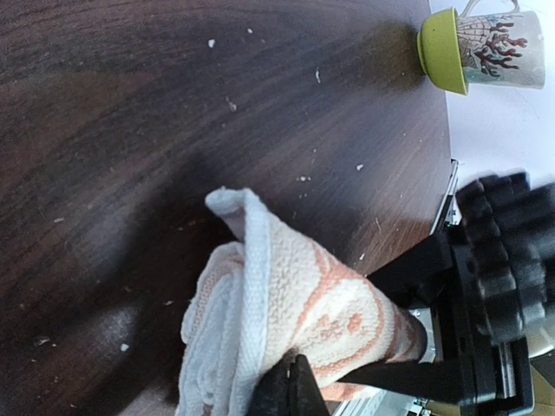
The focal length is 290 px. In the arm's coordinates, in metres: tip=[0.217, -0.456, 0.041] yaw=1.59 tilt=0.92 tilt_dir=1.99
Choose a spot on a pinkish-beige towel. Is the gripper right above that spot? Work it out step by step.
Pinkish-beige towel: at (274, 294)
Spot straight below the gripper: (227, 336)
Offset right in the picture ≈ -0.015 m (measured parallel to the ground, though from here the point appears right of the landing spot)
Offset up in the picture ≈ 0.035 m
Picture right, in the arm's axes = (cos(yaw), sin(yaw)) = (cos(1.59), sin(1.59)) = (-0.019, 1.000)
Picture up, in the arm's axes = (-sin(yaw), cos(yaw)) = (-1.000, -0.019)
Move = offset right × picture right + offset up × picture up = -0.015 × (-0.019, 1.000) + 0.035 × (-1.000, -0.019) = (-0.035, -0.016) m
Target = tip + move = (0.217, -0.456) + (-0.035, -0.016) = (0.182, -0.472) m
Length of the move = √((-0.035)² + (-0.016)²) = 0.038 m
Lined up (within 0.02 m)? 0.038 ≥ 0.02, so no
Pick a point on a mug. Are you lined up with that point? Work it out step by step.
Mug: at (501, 43)
Spot straight below the gripper: (227, 336)
Offset right in the picture ≈ 0.248 m
Offset up in the picture ≈ 0.217 m
Picture right, in the arm's axes = (cos(yaw), sin(yaw)) = (cos(1.59), sin(1.59)) = (-0.019, 1.000)
Picture up, in the arm's axes = (-sin(yaw), cos(yaw)) = (-1.000, -0.019)
Move = offset right × picture right + offset up × picture up = 0.248 × (-0.019, 1.000) + 0.217 × (-1.000, -0.019) = (-0.222, 0.244) m
Target = tip + move = (0.217, -0.456) + (-0.222, 0.244) = (-0.005, -0.212) m
Length of the move = √((-0.222)² + 0.244²) = 0.330 m
Lined up (within 0.02 m)? 0.330 ≥ 0.02, so no
